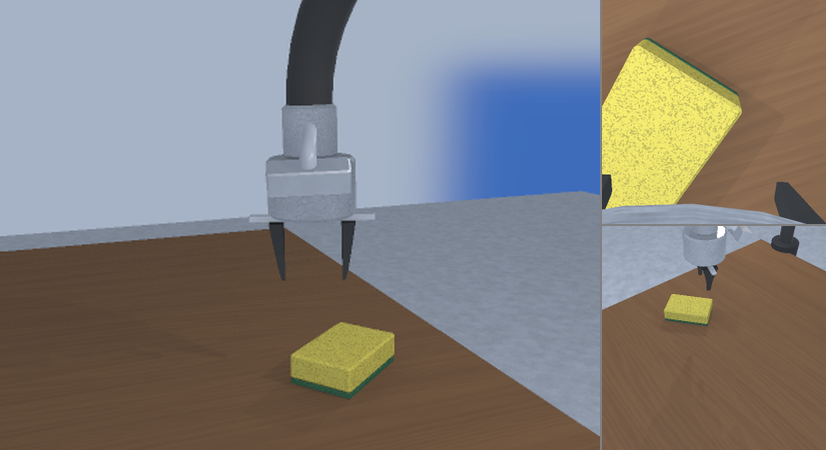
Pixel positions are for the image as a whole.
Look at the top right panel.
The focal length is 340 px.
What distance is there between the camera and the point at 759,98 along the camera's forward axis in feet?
0.698

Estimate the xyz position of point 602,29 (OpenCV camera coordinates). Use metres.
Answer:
(-0.065, -0.048, 0.197)

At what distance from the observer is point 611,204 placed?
203 mm

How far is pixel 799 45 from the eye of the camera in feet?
0.662

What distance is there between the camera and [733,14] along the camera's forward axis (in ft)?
0.641

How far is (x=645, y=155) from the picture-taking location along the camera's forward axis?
0.191 metres

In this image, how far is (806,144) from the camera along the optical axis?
0.736 feet

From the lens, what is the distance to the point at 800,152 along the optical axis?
0.742 ft

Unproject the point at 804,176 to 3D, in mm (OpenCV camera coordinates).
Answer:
(62, 44, 233)

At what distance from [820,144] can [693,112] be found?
9.3 cm

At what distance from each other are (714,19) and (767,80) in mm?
48

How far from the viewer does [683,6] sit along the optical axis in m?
0.193

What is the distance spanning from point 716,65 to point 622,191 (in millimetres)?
96

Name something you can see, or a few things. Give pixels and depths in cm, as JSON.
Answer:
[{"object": "sponge", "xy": [654, 129], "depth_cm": 18.6}]
